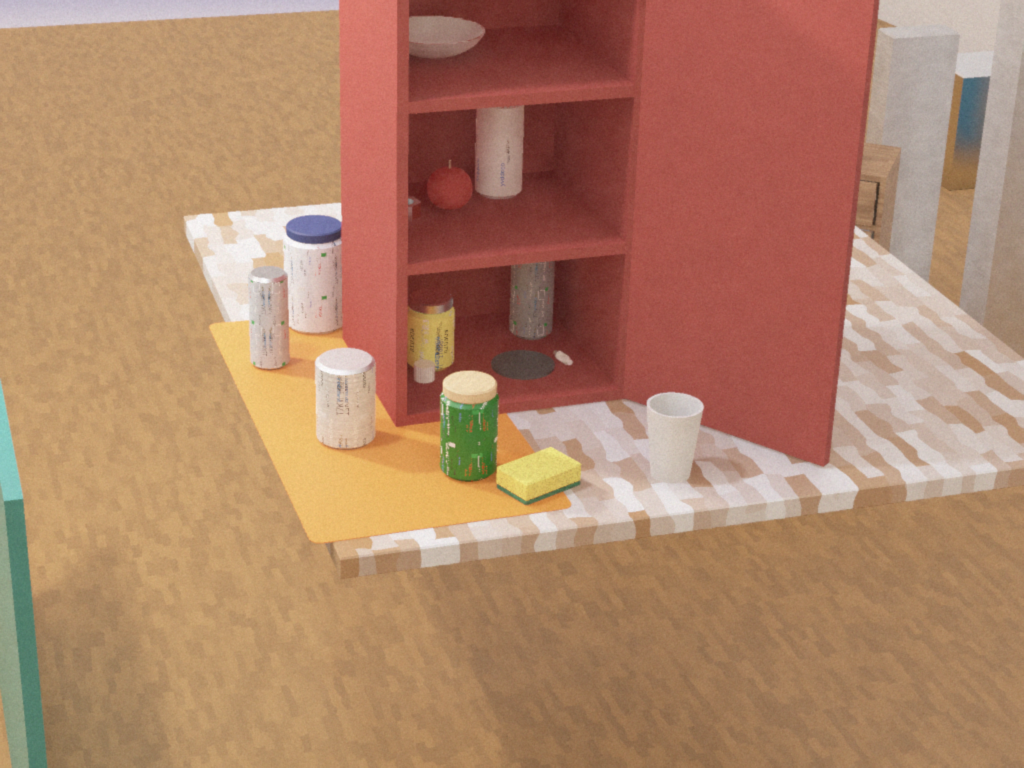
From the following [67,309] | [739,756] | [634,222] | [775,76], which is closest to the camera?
[775,76]

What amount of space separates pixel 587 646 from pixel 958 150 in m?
2.588

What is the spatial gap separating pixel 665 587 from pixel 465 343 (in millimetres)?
1011

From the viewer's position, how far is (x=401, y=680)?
3.318 m

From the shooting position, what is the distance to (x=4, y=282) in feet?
15.692

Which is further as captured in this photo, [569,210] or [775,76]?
[569,210]

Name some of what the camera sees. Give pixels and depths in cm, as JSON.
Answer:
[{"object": "cap", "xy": [424, 371], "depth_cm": 263.2}]

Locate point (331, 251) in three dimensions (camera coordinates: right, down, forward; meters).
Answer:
(-0.249, -0.183, 2.753)

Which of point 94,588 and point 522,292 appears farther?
point 94,588

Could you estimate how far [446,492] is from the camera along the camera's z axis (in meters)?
2.401

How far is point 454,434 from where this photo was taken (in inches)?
94.36

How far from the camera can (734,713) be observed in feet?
10.693

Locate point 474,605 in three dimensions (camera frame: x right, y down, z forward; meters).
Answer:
(-0.067, 0.393, 3.535)

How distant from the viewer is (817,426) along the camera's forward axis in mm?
2467

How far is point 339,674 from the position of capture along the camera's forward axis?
131.06 inches

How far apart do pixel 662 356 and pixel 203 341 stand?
212.8 centimetres

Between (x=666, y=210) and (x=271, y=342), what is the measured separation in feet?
1.867

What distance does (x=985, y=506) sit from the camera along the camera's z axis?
3.914 meters
